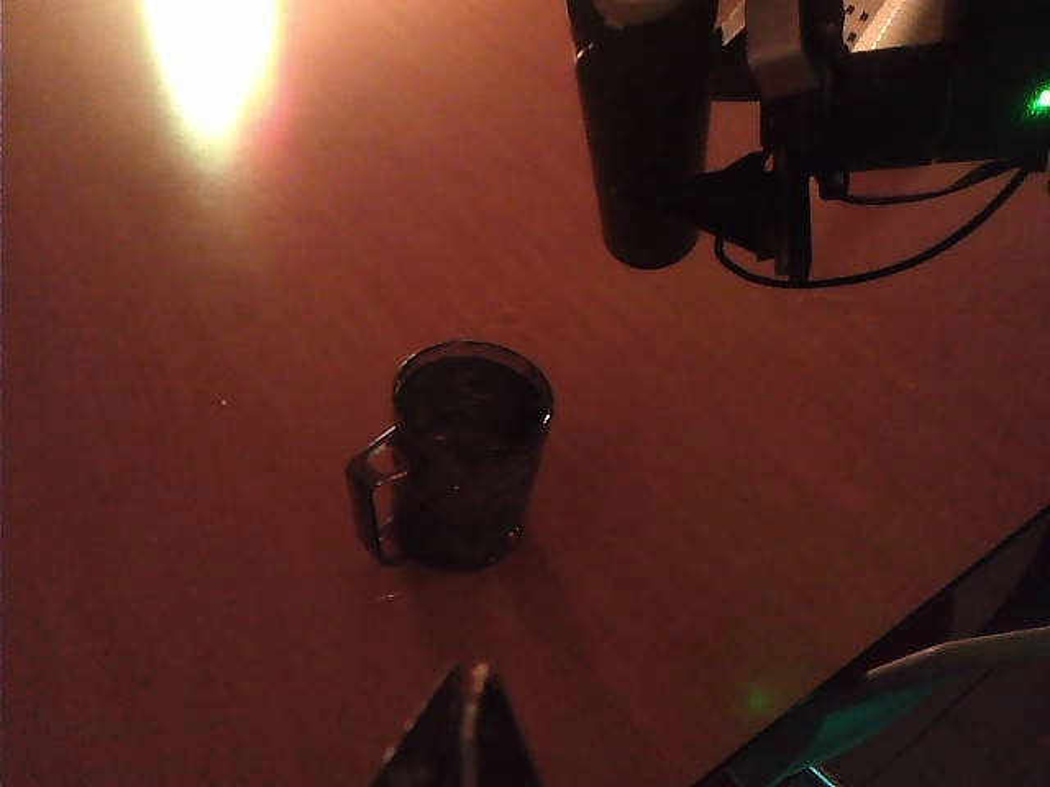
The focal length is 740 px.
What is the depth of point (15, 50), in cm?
77.8
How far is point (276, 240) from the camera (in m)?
0.599
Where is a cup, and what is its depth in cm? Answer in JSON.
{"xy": [471, 400], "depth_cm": 38.6}
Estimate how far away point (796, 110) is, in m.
0.350
